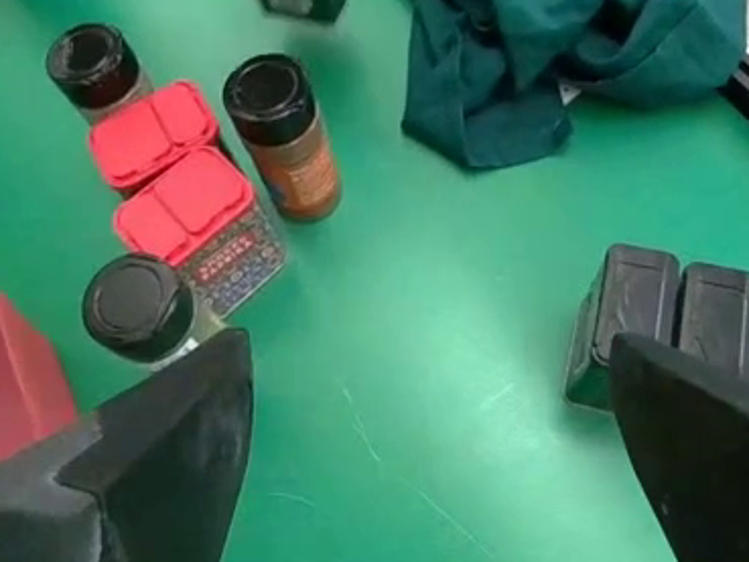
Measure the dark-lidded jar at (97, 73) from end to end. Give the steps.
Physical span: about 4.9 cm
Edges: (71, 28), (116, 107)
Apparent span = sqrt((116 - 71)^2 + (107 - 28)^2) = 91 px
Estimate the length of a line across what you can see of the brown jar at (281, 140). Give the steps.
Physical span: about 4.1 cm
Edges: (252, 155), (321, 121)
Apparent span = sqrt((321 - 252)^2 + (155 - 121)^2) = 77 px
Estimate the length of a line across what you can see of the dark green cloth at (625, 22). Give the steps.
Physical span: about 21.0 cm
Edges: (413, 22), (743, 22)
Apparent span = 743 - 413 = 330 px
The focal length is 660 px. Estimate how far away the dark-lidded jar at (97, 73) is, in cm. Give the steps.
Distance from the camera = focal length * physical span / apparent span = 660 * 4.9 / 91 = 35.5 cm
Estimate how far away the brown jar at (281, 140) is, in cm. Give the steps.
Distance from the camera = focal length * physical span / apparent span = 660 * 4.1 / 77 = 35.1 cm
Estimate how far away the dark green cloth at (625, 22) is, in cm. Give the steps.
Distance from the camera = focal length * physical span / apparent span = 660 * 21.0 / 330 = 42.0 cm
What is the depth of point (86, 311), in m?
0.28
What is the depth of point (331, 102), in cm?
45.2
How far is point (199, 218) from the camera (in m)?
0.33
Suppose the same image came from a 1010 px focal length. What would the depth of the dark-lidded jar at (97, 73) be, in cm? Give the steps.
Distance from the camera = focal length * physical span / apparent span = 1010 * 4.9 / 91 = 54.4 cm
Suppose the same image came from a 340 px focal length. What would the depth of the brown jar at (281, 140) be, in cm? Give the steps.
Distance from the camera = focal length * physical span / apparent span = 340 * 4.1 / 77 = 18.1 cm
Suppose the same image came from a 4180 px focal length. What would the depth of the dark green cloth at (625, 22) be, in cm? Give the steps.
Distance from the camera = focal length * physical span / apparent span = 4180 * 21.0 / 330 = 266.0 cm
